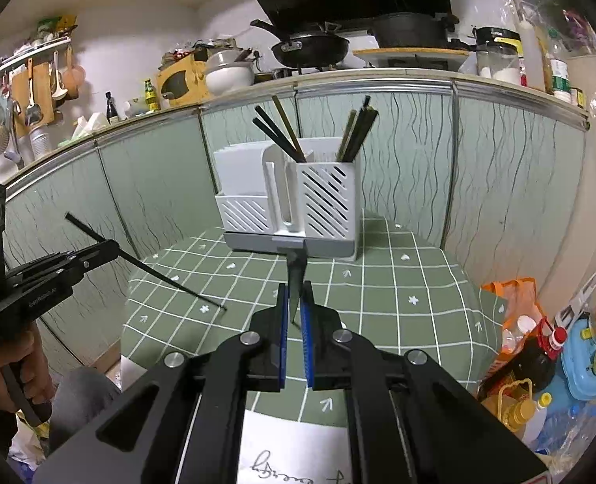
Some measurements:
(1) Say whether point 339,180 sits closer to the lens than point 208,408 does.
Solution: nope
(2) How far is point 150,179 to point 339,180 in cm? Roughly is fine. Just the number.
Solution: 73
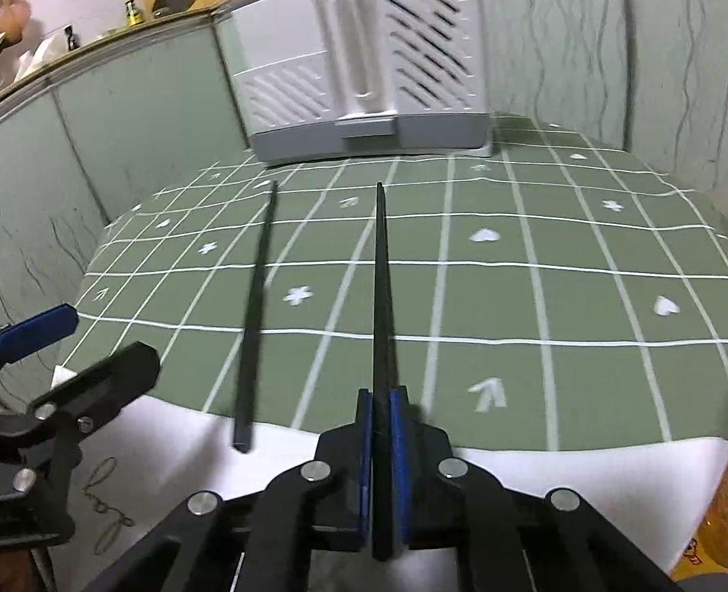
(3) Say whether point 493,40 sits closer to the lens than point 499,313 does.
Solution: nope
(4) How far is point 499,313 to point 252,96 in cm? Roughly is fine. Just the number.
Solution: 31
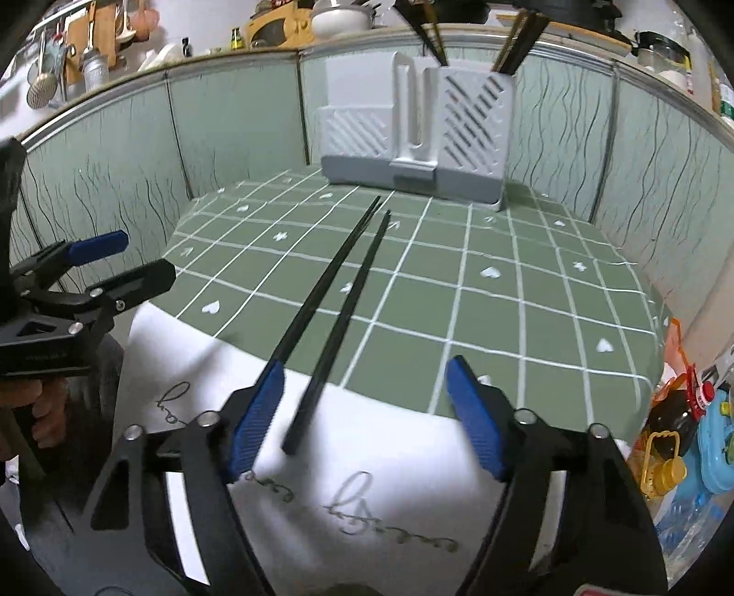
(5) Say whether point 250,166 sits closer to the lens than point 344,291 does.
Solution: nope
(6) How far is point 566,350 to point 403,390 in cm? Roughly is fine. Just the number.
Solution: 11
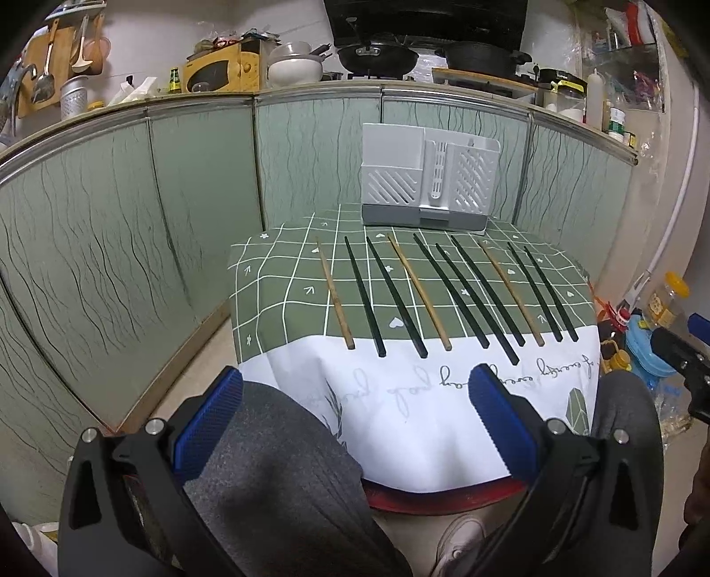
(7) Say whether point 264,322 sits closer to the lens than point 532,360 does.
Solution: nope
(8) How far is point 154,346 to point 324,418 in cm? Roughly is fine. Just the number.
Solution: 62
